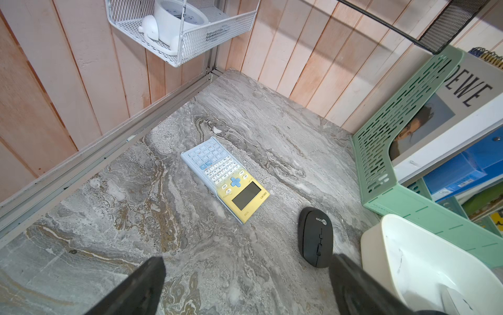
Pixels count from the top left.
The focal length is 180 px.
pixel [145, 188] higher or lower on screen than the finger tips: higher
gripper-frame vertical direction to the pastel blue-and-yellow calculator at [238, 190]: down
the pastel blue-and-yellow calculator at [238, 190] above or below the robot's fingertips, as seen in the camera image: above
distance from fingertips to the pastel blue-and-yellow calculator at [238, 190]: 21.3 centimeters
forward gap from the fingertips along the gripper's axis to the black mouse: 14.6 centimeters
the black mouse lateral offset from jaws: 11.2 centimeters right
